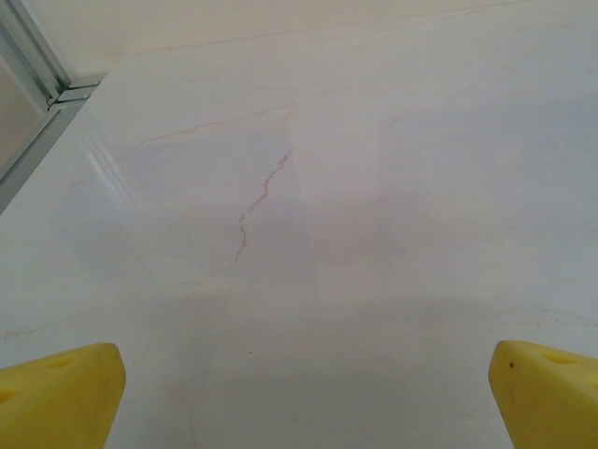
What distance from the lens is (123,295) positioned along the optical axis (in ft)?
0.648

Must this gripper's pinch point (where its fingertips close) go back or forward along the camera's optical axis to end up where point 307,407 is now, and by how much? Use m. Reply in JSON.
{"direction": "forward", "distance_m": 0.055}

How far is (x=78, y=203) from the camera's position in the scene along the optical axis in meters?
0.257

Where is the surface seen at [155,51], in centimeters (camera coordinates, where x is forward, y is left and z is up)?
(42.4, 16.8, 20.0)

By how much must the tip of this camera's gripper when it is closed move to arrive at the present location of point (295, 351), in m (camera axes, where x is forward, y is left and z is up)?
(0.071, 0.003, -0.022)

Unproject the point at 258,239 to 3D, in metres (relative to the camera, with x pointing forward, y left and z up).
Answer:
(0.211, 0.024, -0.009)

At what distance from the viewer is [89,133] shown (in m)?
0.320

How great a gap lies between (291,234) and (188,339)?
78 millimetres

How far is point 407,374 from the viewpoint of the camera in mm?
151

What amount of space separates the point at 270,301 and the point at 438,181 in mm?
125

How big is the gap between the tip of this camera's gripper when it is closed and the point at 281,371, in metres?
0.072

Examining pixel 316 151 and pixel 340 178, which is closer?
pixel 340 178

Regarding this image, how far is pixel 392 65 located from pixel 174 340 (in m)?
0.288

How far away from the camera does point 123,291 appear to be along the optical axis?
0.200 m

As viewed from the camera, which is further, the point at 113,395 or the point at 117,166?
the point at 117,166

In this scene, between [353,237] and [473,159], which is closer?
[353,237]

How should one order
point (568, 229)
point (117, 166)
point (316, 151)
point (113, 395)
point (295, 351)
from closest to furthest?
point (113, 395)
point (295, 351)
point (568, 229)
point (316, 151)
point (117, 166)

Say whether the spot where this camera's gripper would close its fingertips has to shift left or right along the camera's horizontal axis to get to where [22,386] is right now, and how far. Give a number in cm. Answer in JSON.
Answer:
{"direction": "left", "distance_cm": 5.6}

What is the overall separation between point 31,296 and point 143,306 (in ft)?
0.236

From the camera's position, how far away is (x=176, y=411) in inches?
6.06

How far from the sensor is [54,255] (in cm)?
22.5

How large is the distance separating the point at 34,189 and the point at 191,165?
12.3cm

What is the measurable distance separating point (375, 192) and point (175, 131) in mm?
177

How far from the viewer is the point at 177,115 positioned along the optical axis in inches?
12.56

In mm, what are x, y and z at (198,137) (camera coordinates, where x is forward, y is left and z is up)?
(290, 80, 68)

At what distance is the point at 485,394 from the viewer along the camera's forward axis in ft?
0.467

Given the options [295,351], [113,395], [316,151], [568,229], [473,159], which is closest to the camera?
[113,395]
